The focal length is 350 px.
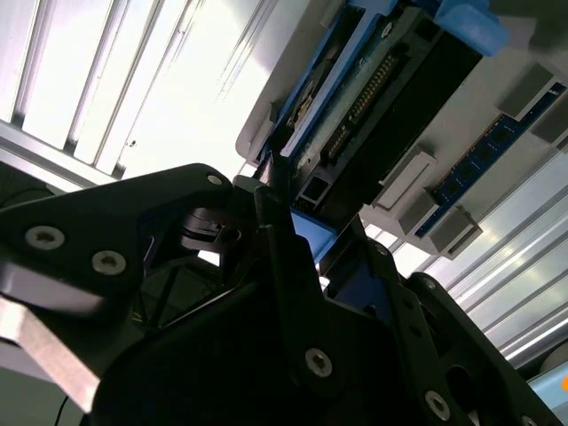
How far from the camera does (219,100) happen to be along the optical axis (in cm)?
25.6

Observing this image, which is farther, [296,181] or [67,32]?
[67,32]

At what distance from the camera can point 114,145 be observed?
0.905ft

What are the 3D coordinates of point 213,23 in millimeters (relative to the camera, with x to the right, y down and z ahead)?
(-45, -123, 229)

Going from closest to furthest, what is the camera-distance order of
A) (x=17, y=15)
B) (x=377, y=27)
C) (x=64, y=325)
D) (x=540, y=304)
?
(x=64, y=325), (x=377, y=27), (x=17, y=15), (x=540, y=304)

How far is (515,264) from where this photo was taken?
330mm

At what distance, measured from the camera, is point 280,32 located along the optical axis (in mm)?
231

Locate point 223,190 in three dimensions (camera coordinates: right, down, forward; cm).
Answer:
(-1.9, -0.6, 11.0)

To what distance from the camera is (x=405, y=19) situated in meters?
0.108

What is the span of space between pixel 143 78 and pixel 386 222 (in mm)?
217

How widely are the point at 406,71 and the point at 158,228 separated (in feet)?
0.278

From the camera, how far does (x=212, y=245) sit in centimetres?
11.1

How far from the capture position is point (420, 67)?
0.101 metres

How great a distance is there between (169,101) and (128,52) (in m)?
0.041

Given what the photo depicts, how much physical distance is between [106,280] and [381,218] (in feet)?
0.830

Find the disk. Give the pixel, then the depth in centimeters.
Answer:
(382, 98), 11.1 centimeters

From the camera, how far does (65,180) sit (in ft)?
0.948

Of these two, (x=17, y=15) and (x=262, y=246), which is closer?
(x=262, y=246)
